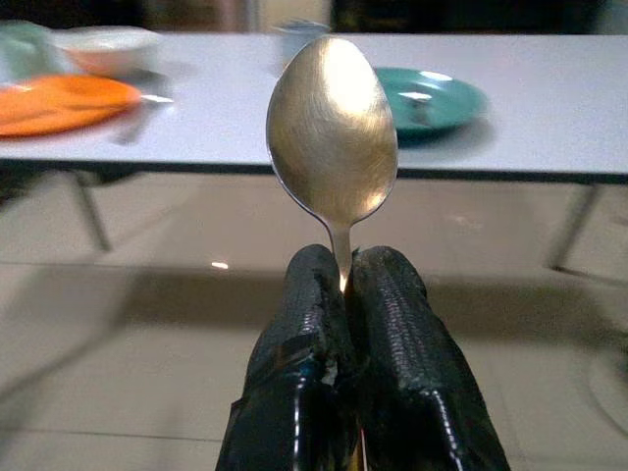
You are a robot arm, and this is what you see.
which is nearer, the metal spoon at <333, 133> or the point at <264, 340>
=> The point at <264, 340>
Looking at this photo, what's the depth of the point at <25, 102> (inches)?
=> 20.2 inches
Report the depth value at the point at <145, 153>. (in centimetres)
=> 41.2 centimetres
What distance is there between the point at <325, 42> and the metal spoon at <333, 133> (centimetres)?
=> 3.0 centimetres
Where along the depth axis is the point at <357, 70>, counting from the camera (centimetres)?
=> 11.2 centimetres
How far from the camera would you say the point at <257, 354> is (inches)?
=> 2.5 inches
